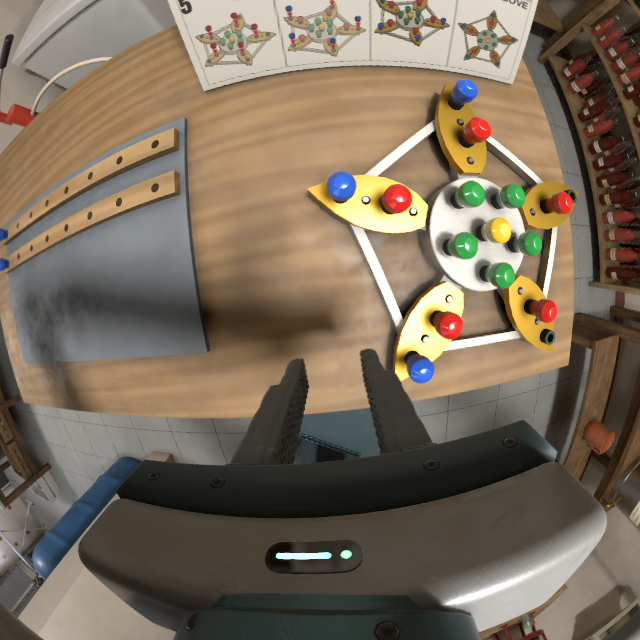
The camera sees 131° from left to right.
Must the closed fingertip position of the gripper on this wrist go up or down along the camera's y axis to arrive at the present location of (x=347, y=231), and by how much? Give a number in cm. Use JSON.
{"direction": "up", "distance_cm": 13.1}

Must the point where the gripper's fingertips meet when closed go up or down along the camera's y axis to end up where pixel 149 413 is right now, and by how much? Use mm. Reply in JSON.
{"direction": "down", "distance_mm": 103}

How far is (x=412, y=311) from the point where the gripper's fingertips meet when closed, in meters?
0.11

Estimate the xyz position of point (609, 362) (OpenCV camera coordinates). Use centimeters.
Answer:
(137.3, 20.2, 80.3)

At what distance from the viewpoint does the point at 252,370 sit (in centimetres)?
32.3

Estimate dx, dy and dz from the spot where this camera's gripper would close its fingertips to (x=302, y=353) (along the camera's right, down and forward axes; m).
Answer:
(-0.030, 0.002, 0.111)

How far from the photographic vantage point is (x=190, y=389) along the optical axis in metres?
0.33

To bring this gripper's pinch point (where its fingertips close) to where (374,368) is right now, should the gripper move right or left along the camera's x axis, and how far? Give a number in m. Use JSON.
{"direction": "right", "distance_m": 0.022}

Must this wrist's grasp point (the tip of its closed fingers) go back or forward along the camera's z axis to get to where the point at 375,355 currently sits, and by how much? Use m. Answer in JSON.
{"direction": "back", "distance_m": 0.021}

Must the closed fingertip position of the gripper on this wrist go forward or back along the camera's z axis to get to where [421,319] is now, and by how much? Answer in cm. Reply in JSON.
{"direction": "forward", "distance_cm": 6.6}

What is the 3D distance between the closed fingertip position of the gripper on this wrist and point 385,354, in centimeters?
12.5

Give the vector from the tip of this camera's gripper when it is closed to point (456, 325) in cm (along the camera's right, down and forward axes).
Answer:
(10.9, -3.2, 2.0)

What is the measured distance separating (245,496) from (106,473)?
199.0 cm

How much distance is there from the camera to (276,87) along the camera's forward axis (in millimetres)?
254

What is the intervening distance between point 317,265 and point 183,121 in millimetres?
254

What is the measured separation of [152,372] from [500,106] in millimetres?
598

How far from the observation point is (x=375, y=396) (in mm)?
128

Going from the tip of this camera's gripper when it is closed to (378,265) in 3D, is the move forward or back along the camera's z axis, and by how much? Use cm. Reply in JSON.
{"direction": "forward", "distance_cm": 7.2}

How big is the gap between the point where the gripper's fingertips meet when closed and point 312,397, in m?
0.14

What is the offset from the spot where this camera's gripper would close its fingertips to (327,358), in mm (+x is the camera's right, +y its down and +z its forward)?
(-2, 7, 111)
